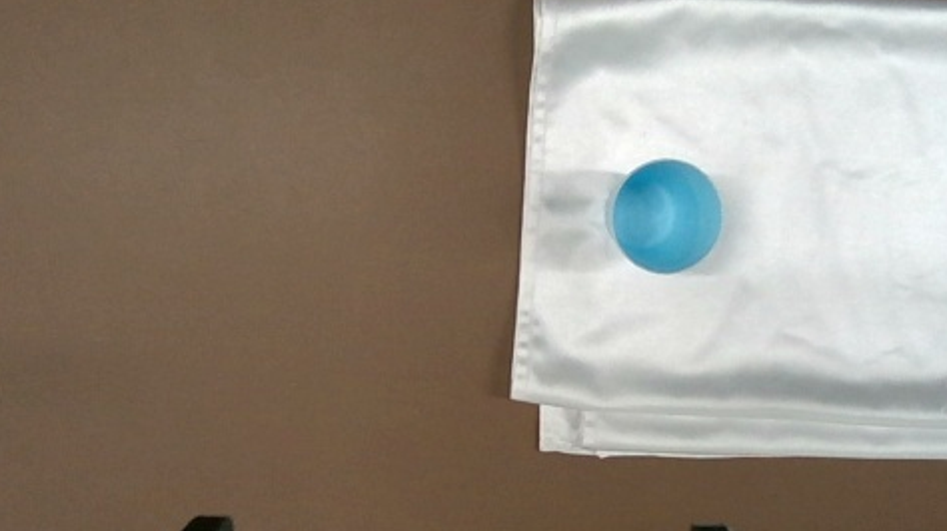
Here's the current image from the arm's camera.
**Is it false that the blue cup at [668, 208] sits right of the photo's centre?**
no

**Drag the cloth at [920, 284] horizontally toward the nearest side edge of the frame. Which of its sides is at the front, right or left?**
right

